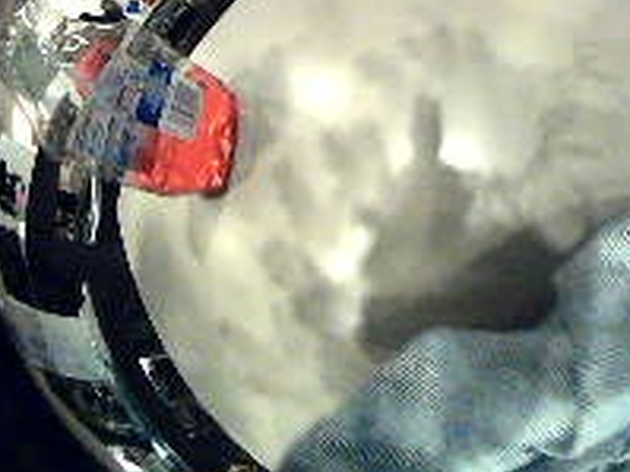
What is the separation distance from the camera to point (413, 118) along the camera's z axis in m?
0.118

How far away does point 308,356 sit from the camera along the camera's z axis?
0.513ft

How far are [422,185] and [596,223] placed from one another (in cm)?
10.2

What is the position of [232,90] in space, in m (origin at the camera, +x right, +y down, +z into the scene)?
(-0.089, -0.129, 0.206)

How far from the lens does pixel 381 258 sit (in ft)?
0.427

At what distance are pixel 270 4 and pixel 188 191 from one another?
225 millimetres

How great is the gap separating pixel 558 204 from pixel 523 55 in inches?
3.91

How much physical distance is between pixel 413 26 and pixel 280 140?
13.1 cm

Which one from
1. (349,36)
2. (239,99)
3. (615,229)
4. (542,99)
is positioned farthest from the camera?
(239,99)

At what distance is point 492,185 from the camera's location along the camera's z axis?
0.319ft

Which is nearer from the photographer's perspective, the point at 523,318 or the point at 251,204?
the point at 523,318

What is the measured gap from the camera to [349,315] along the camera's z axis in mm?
141

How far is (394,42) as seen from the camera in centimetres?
12.3

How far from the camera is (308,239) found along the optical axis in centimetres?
15.4

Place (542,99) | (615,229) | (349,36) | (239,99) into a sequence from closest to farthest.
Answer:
(615,229), (542,99), (349,36), (239,99)

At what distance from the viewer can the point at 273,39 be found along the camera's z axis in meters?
0.185

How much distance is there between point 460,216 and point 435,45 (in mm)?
116

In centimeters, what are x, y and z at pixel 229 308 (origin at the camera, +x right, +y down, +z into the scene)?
(-6.7, 5.7, 19.1)

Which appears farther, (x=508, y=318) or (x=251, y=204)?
(x=251, y=204)

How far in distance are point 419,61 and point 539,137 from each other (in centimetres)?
9.2

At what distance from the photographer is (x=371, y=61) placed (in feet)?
0.434

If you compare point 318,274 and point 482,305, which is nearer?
point 482,305

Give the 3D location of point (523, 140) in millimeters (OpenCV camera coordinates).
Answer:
(108, -44, 86)
